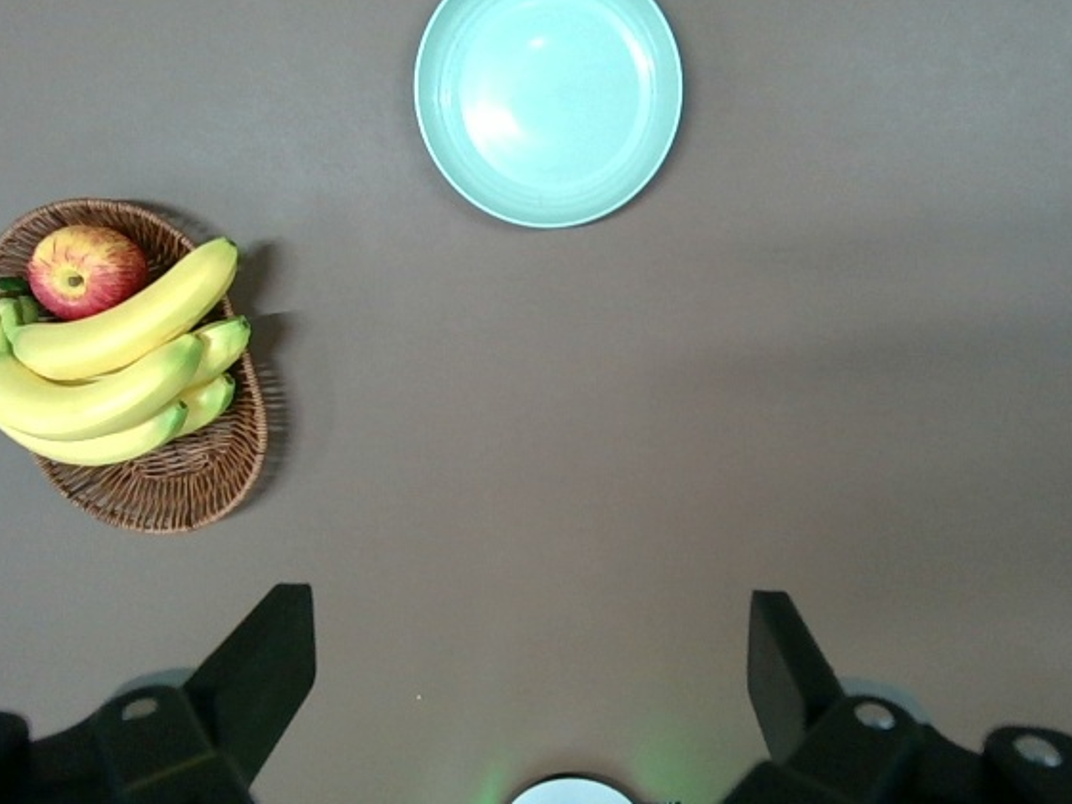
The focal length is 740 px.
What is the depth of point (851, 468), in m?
0.635
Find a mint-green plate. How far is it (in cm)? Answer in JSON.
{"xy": [549, 77], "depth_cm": 56.3}
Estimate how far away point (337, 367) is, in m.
0.618
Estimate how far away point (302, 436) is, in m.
0.631
